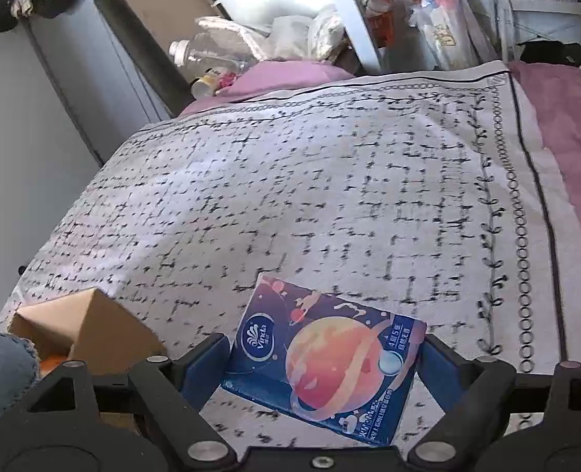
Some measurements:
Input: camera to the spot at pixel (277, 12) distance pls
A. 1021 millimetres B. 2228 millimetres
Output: A
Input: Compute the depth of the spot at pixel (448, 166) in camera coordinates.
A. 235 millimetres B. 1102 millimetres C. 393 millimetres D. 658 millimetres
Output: C
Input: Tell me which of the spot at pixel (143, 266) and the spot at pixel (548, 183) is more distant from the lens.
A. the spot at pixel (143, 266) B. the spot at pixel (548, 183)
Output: A
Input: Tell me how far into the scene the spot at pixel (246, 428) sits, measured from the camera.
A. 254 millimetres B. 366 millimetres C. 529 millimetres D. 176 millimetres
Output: A
